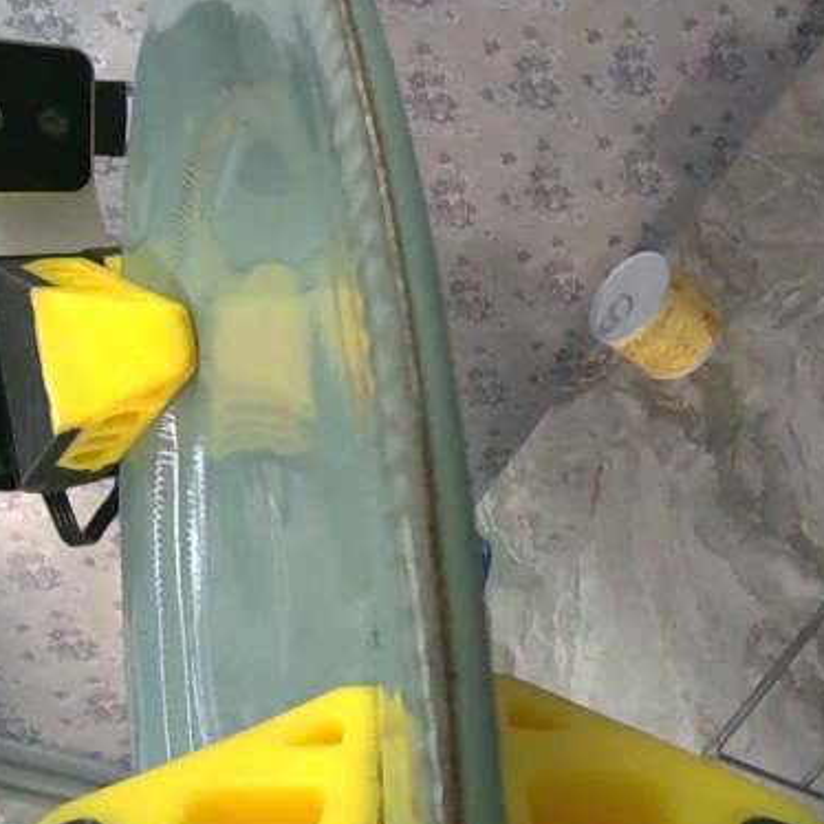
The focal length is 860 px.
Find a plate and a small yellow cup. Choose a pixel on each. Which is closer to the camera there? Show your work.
Plate: pixel (269, 419), depth ≈ 15.7 cm
Small yellow cup: pixel (657, 309), depth ≈ 59.8 cm
Comparison: 15.7 < 59.8
Closer: plate
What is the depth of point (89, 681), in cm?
81.5
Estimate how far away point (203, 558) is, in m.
0.20
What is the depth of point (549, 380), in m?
0.81
